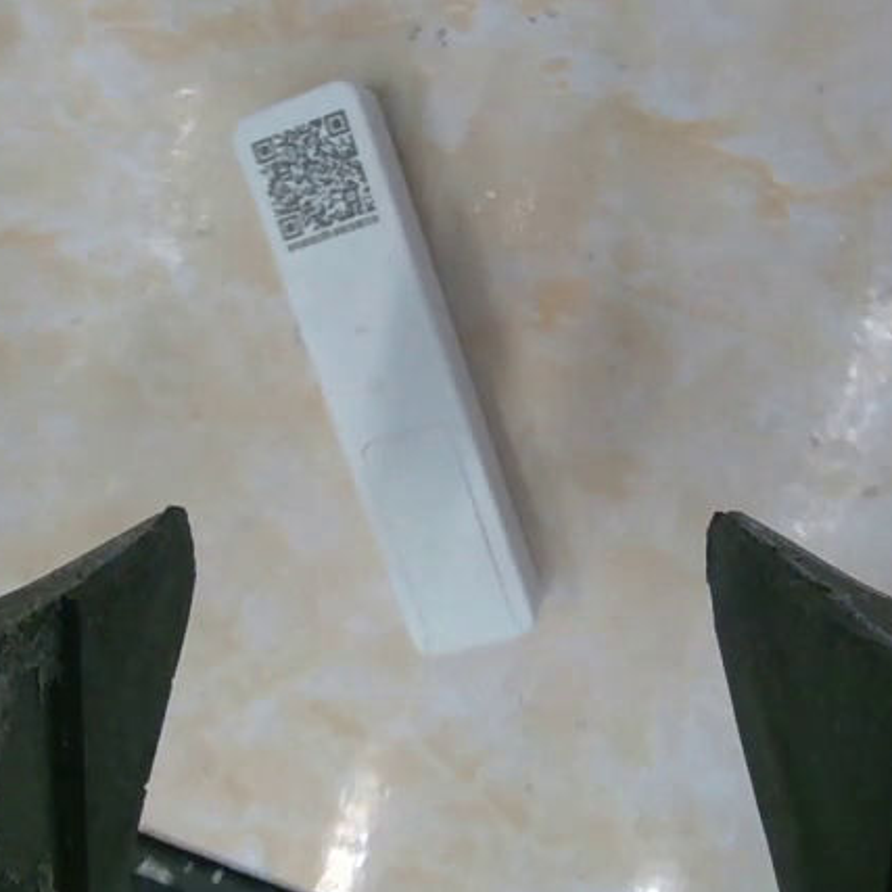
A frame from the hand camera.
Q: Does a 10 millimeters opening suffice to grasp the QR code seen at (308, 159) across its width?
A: No.
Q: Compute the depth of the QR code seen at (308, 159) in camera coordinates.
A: 0.225 meters.
